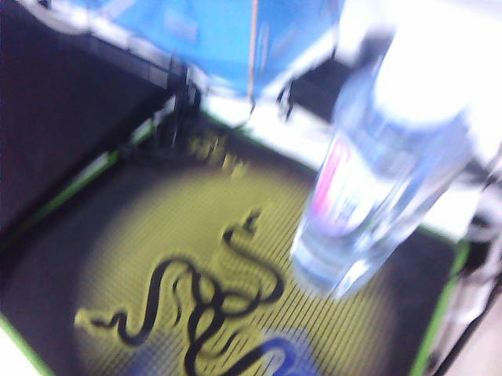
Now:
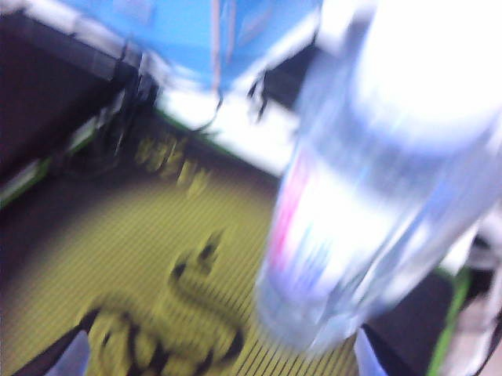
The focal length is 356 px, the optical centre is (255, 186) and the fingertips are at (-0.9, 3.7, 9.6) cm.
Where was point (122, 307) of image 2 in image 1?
[186, 261]
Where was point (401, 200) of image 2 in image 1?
[402, 167]
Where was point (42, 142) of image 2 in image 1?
[113, 137]
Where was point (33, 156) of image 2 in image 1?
[103, 148]
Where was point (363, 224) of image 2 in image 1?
[379, 182]
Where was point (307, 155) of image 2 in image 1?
[342, 141]
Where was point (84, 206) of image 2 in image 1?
[149, 186]
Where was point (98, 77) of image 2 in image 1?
[155, 86]
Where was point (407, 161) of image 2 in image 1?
[406, 140]
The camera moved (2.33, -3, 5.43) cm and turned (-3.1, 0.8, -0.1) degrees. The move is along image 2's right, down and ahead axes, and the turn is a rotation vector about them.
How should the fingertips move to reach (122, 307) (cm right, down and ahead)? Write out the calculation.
In image 1: (186, 261)
Lens distortion: small
With the camera's turn undone = (186, 261) rotated by (3.1, -0.8, 0.1) degrees = (181, 241)
Shift in y = 241 − 307 = -66 px
Pixels from centre = 241 − 186 = 55 px
Depth = (focal length × move down − pixels from centre × move ahead) / shift = (356 × (-3) − 55 × 5.43) / (-66) = (-1068 − 298.65) / (-66) = -1366.65 / (-66) = 20.7 cm
Right of the camera = (x − centre x) × depth / focal length = (122 − 255) × 20.7 / 356 = -7.7 cm
Down from the camera = (y − centre y) × depth / focal length = (307 − 186) × 20.7 / 356 = 7.0 cm
From the fingertips = (right, down, depth) − fingertips = (-7.7, 7.0, 20.7) − (-0.9, 3.7, 9.6) = (-6.8, 3.3, 11.1) cm
Is that point where the fingertips would close? no
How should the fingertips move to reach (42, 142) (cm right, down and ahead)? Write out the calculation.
In image 1: (113, 137)
Lens distortion: small
With the camera's turn undone = (113, 137) rotated by (3.1, -0.8, 0.1) degrees = (106, 117)
Shift in x = 106 − 42 = 64 px
Pixels from centre = 106 − 255 = -149 px
Depth = (focal length × move right − pixels from centre × move ahead) / shift = (356 × 2.33 − (-149) × 5.43) / 64 = (829.48 − (-809.07)) / 64 = 1638.55 / 64 = 25.6 cm
Right of the camera = (x − centre x) × depth / focal length = (42 − 255) × 25.6 / 356 = -15.3 cm
Down from the camera = (y − centre y) × depth / focal length = (142 − 186) × 25.6 / 356 = -3.2 cm
From the fingertips = (right, down, depth) − fingertips = (-15.3, -3.2, 25.6) − (-0.9, 3.7, 9.6) = (-14.4, -6.9, 16.0) cm
Is that point where the fingertips would close? no
